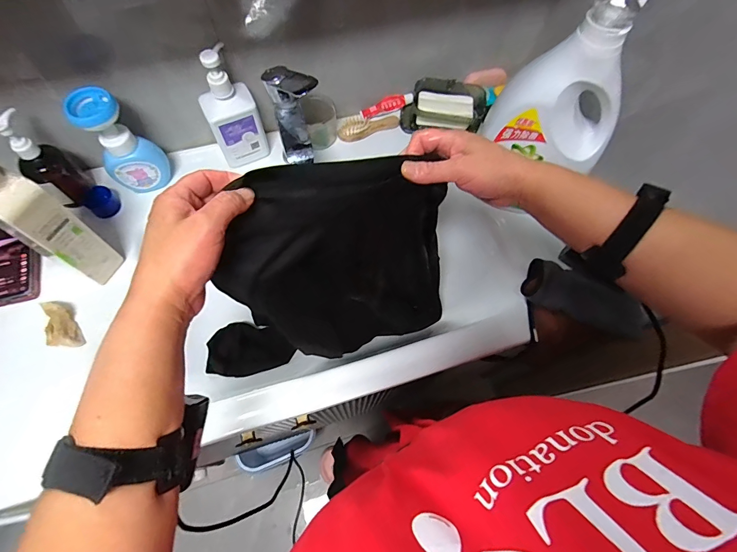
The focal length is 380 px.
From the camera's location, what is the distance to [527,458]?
21.7 centimetres

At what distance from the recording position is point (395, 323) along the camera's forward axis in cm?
60.5

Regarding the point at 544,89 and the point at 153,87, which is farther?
the point at 153,87

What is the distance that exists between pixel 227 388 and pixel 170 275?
16.45 inches

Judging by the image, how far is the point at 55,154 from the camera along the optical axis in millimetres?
578

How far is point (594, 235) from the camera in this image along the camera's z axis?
1.088ft

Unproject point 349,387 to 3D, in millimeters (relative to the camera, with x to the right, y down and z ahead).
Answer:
(-30, 172, 581)

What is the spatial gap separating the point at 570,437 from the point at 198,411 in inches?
11.00

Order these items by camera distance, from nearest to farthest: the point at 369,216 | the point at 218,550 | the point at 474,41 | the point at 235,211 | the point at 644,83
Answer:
the point at 235,211 → the point at 369,216 → the point at 644,83 → the point at 474,41 → the point at 218,550

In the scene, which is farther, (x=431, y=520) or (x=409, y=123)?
(x=409, y=123)

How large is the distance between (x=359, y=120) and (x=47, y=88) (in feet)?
1.63

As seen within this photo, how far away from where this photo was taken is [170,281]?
0.843 ft

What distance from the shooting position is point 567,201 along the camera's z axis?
334 mm

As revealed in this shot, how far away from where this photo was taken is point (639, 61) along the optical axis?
0.58 m

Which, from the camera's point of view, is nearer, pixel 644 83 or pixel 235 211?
pixel 235 211

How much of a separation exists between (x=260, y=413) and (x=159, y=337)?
1.046 ft

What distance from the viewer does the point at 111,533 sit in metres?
0.21

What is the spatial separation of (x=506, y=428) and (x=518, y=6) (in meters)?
0.74

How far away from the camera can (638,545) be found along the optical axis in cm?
16.2

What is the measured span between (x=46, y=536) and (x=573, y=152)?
0.65m

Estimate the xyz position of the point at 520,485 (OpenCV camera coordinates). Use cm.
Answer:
(8.2, 11.3, 20.2)

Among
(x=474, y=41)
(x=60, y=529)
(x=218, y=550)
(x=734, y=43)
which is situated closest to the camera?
(x=60, y=529)

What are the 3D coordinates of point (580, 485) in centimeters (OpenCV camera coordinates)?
(10.8, 10.7, 19.1)
